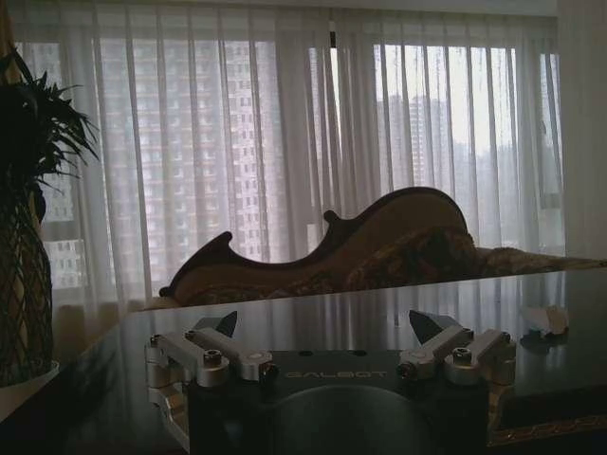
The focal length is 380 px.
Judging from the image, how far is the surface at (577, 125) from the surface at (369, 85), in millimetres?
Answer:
1314 mm
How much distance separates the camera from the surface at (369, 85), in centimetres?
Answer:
263.5 cm
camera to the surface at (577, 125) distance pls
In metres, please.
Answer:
2.231 m
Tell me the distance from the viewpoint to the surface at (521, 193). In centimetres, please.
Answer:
288.3 cm
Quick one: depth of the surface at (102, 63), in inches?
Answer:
90.8 in
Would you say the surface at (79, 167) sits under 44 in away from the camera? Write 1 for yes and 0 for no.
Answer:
0
